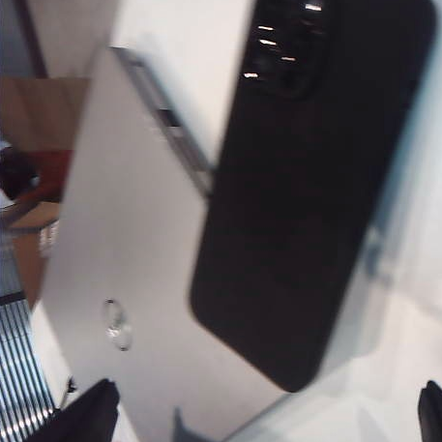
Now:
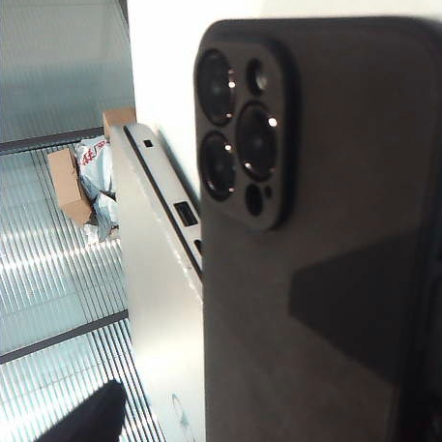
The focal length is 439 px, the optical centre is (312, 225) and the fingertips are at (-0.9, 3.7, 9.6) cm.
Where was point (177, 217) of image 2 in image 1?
[162, 119]
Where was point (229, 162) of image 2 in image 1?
[271, 57]
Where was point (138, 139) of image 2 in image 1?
[128, 60]
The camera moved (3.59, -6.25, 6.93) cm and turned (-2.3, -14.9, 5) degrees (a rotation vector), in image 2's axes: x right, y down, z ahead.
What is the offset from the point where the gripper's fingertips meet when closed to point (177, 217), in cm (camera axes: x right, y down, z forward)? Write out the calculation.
In image 1: (162, 119)
Lens distortion: small
With the camera's turn undone = (162, 119) rotated by (2.3, 14.9, -5) degrees = (272, 114)
Shift in y = 114 - 217 = -103 px
Pixels from centre = 114 - 225 = -111 px
Depth = (focal length · move down - pixels from centre · move ahead) / shift = (439 · (-6.25) - (-111) · 6.93) / (-103) = (-2743.75 - (-769.23)) / (-103) = -1974.52 / (-103) = 19.2 cm
Right of the camera = (x - centre x) · depth / focal length = (177 - 312) · 19.2 / 439 = -5.9 cm
Down from the camera = (y - centre y) · depth / focal length = (217 - 225) · 19.2 / 439 = -0.3 cm
From the fingertips = (right, down, depth) - fingertips = (-5.9, -0.3, 19.2) - (-0.9, 3.7, 9.6) = (-5.0, -4.0, 9.6) cm
Would the fingertips close on that exact spot? no
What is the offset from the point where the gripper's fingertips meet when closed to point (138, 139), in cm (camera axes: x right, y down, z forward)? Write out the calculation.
In image 1: (128, 60)
Lens distortion: small
With the camera's turn undone = (128, 60) rotated by (2.3, 14.9, -5) degrees = (237, 64)
Shift in x = 237 - 138 = 99 px
Pixels from centre = 237 - 312 = -75 px
Depth = (focal length · move right - pixels from centre · move ahead) / shift = (439 · 3.59 - (-75) · 6.93) / 99 = (1576.01 - (-519.75)) / 99 = 2095.76 / 99 = 21.2 cm
Right of the camera = (x - centre x) · depth / focal length = (138 - 312) · 21.2 / 439 = -8.4 cm
Down from the camera = (y - centre y) · depth / focal length = (139 - 225) · 21.2 / 439 = -4.2 cm
From the fingertips = (right, down, depth) - fingertips = (-8.4, -4.2, 21.2) - (-0.9, 3.7, 9.6) = (-7.5, -7.9, 11.6) cm
Would the fingertips close on that exact spot? no
